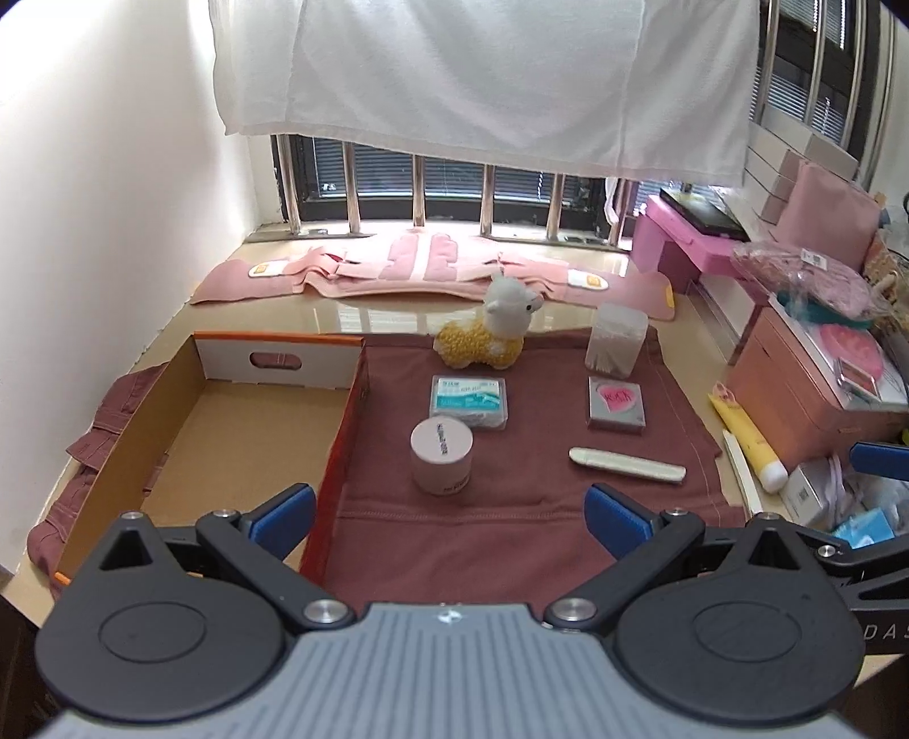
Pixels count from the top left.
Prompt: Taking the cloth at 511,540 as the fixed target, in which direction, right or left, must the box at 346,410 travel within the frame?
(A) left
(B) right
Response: B

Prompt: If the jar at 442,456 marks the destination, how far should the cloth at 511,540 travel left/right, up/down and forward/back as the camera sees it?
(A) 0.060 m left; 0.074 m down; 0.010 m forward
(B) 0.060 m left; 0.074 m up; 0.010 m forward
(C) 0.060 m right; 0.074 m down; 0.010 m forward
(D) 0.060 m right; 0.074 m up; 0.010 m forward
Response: B

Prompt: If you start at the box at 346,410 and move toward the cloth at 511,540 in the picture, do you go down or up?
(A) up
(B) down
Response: B

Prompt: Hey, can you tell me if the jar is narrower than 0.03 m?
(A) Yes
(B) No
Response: B

